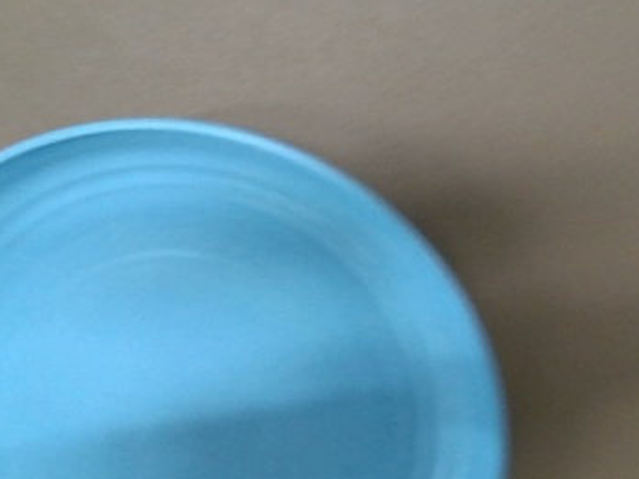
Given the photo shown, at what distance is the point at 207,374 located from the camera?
0.223 meters

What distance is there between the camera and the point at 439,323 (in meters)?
0.204

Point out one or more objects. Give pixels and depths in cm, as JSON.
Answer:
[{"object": "blue plate", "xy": [71, 299], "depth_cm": 21.9}]

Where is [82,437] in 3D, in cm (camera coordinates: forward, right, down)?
(22.6, -7.6, 6.3)

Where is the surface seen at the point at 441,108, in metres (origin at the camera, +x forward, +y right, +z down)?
(0.213, 0.035, -0.038)

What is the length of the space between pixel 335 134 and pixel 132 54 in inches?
2.50

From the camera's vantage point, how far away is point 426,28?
0.209 meters

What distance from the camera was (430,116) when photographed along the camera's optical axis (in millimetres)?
213

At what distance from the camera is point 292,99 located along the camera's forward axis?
0.213 metres

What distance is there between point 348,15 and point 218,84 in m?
0.042

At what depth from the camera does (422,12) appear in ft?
0.683

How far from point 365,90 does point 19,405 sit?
14.5 cm

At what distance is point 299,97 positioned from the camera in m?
0.212

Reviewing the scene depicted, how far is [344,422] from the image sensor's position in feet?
0.734

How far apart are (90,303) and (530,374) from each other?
0.456 feet
